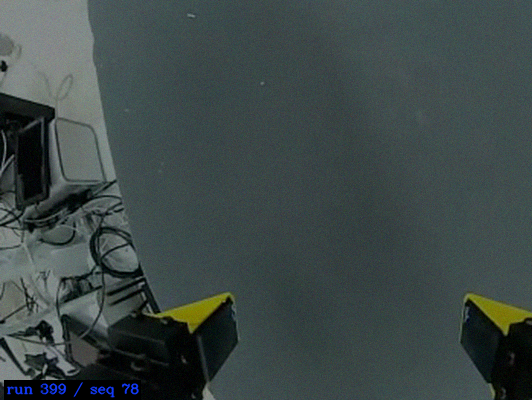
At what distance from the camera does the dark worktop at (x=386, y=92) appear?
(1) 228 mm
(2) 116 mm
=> (1) 228 mm
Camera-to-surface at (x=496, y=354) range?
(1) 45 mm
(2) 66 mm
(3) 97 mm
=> (2) 66 mm
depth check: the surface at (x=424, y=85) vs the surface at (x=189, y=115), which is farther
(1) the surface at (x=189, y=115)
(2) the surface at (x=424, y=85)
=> (1) the surface at (x=189, y=115)
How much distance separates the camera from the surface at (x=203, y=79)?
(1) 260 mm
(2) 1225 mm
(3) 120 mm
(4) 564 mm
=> (1) 260 mm
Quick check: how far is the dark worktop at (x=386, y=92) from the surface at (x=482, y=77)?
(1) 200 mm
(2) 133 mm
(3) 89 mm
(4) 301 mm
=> (3) 89 mm
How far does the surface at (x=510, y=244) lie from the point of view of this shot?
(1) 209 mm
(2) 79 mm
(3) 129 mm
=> (1) 209 mm
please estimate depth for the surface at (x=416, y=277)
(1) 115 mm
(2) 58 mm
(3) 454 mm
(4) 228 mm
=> (4) 228 mm
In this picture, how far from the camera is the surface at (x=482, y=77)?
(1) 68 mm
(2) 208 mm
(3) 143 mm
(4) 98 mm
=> (2) 208 mm
